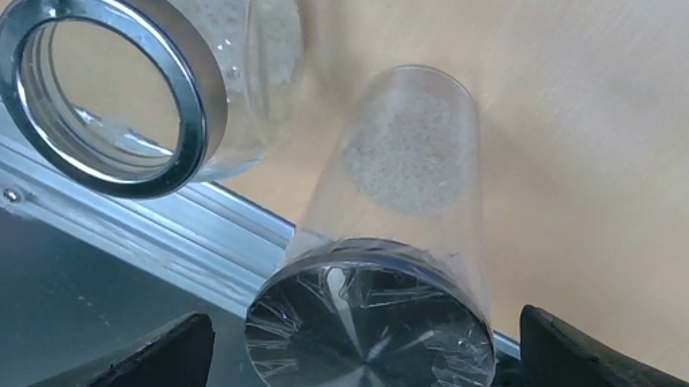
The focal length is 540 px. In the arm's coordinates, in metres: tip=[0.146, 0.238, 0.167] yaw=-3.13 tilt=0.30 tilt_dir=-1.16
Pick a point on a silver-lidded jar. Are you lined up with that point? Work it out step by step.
Silver-lidded jar: pixel (147, 60)
Spot straight below the gripper: (364, 322)
Gap right in the image ≈ -0.069 m
Gap up in the image ≈ 0.060 m
Image right, in the arm's axes = (cos(yaw), sin(yaw)) = (cos(-3.13), sin(-3.13)) = (-1.000, -0.012)
Image up, in the arm's axes = (-sin(yaw), cos(yaw)) = (0.012, -1.000)
Move = gap right × image right + gap up × image up = -0.069 × (-1.000, -0.012) + 0.060 × (0.012, -1.000) = (0.070, -0.059) m
Goal = tip + move = (0.146, 0.238) + (0.070, -0.059) = (0.216, 0.179) m
Distance to move = √(0.070² + (-0.059)²) = 0.092 m
Lined up (within 0.02 m)? 0.092 ≥ 0.02, so no
